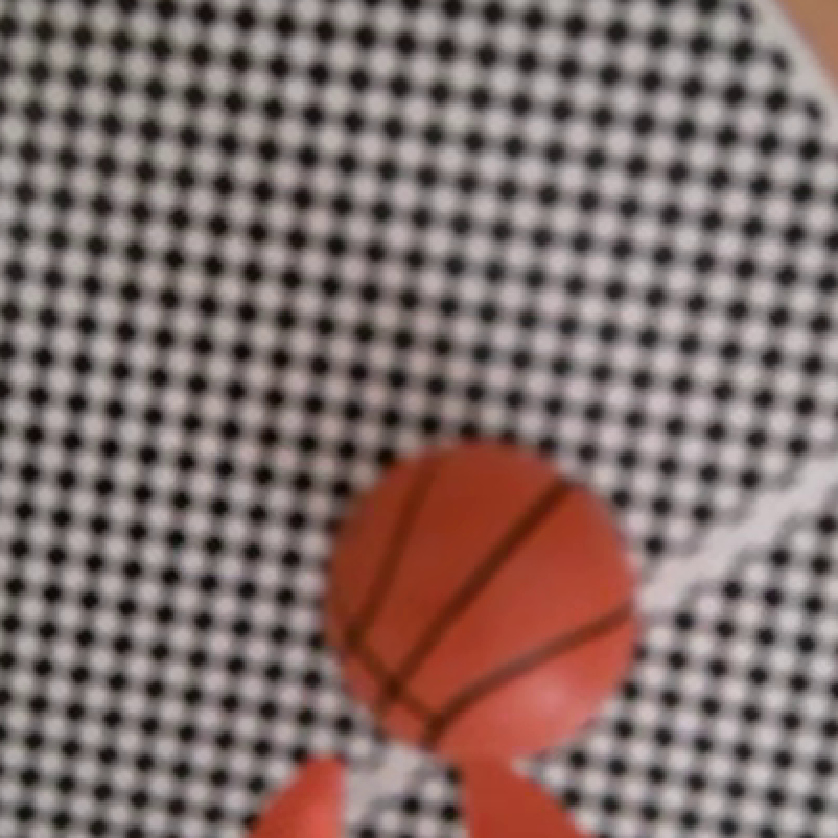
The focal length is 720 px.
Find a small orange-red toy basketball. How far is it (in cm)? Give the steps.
Pixel: (479, 621)
Edge pixels: (328, 607), (631, 594)
Span in pixels = √((631 − 328)² + (607 − 594)²) = 303 px
True span ≈ 5.7 cm
Depth = focal length × true span / span in pixels = 720 × 5.7 / 303 = 13.5 cm
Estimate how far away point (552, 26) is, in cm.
17.6
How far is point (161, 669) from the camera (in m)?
0.188
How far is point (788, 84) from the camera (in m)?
0.175
